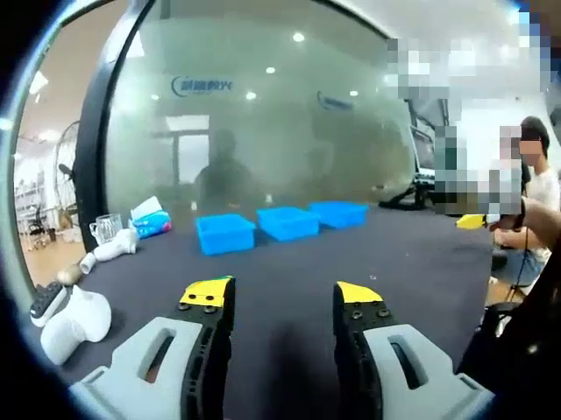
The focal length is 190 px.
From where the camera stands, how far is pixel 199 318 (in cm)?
6.4

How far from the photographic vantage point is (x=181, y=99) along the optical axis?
532 mm

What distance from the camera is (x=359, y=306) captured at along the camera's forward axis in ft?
0.247

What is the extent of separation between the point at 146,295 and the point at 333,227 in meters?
0.487

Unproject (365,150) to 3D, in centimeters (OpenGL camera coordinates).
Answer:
(43.7, 29.9, -93.2)

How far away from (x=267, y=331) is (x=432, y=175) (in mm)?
853

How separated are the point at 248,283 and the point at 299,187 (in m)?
0.569

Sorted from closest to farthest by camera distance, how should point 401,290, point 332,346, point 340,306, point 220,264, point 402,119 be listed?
point 340,306, point 332,346, point 401,290, point 220,264, point 402,119

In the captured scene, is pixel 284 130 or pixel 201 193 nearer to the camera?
pixel 201 193

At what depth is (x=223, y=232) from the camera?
0.359 metres

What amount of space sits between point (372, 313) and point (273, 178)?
686mm

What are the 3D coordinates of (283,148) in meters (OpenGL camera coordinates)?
(-0.013, 0.231, -0.732)

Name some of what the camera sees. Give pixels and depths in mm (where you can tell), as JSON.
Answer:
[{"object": "tissue pack", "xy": [149, 219], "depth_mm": 458}, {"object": "glass mug", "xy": [107, 227]}, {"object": "frosted glass wall", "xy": [263, 132]}, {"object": "person", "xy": [535, 192]}, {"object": "dark table", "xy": [289, 272], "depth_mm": 291}]

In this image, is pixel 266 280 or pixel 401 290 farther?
pixel 266 280

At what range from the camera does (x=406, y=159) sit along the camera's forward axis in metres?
1.135

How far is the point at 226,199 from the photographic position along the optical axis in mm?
662

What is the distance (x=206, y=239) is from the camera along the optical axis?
34.2 centimetres

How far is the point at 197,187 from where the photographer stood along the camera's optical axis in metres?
0.611
